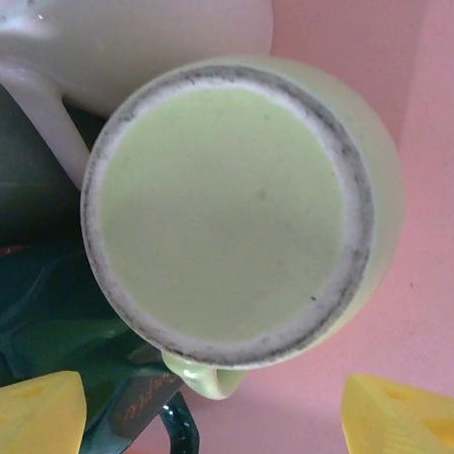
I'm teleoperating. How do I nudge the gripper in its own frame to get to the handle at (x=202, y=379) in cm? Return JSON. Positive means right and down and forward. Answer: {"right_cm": -0.3, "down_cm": -0.1, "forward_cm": 0.4}
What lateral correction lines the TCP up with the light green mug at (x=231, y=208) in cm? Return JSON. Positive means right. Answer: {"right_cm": 0.3}
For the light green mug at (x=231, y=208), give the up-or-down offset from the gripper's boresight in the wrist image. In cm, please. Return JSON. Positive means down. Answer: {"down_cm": -4.7}
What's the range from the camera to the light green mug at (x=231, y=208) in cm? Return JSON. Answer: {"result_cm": 7.3}
